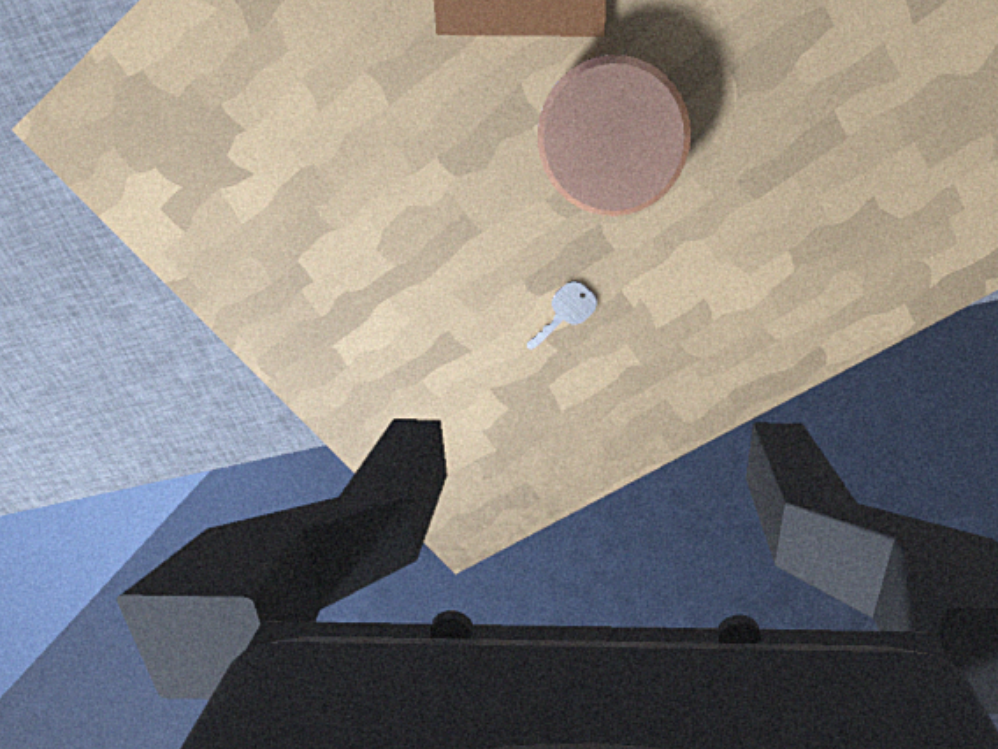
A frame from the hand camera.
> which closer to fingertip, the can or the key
the can
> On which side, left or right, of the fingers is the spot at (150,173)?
That's left.
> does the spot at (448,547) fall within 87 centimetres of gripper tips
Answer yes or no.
yes
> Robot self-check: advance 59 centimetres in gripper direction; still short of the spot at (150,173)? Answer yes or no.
no
